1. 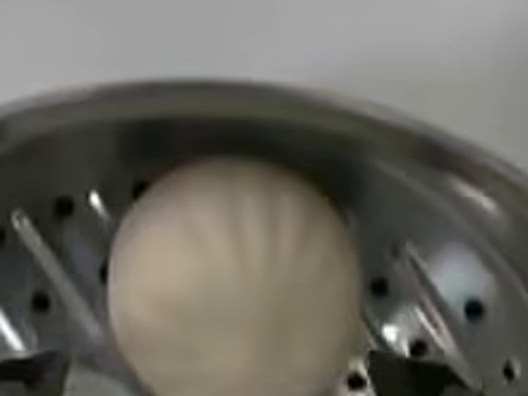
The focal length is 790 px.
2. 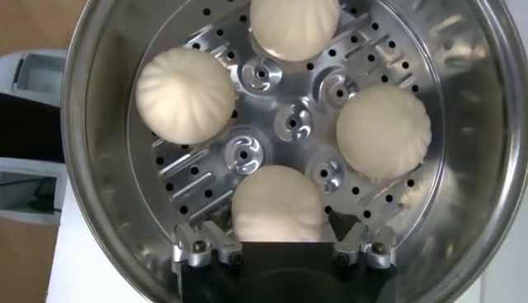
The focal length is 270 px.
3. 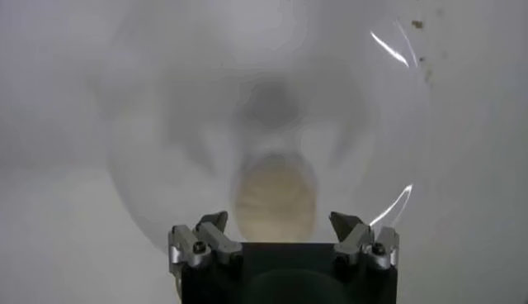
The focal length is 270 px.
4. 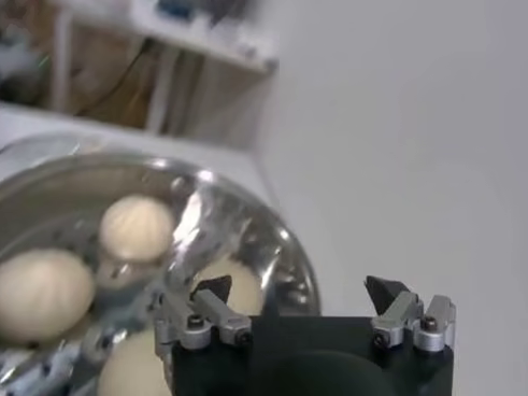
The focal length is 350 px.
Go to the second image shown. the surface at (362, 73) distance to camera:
9.6 inches
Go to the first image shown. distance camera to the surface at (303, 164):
9.7 inches
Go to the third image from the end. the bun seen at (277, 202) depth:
9.0 inches
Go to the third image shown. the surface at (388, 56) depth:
11.1 inches
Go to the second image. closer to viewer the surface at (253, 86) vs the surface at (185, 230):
the surface at (185, 230)
